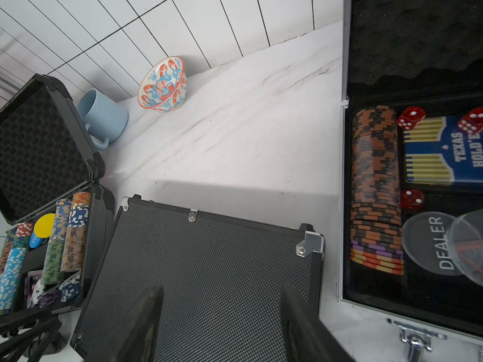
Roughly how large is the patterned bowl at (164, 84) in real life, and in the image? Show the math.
Real size ≈ 11.8 cm
Opposite edges: (158, 111), (170, 57)
Size in the image = sqrt((170 - 158)^2 + (111 - 57)^2) = 55 px
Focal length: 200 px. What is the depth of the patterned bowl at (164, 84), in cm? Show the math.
Depth = focal length * real size / size in the image = 200 * 11.8 / 55 = 42.9 cm
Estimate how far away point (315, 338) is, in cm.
6.4
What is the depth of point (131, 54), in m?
0.46
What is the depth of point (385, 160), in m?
0.20
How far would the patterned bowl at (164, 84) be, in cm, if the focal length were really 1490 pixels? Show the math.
Depth = focal length * real size / size in the image = 1490 * 11.8 / 55 = 319.7 cm
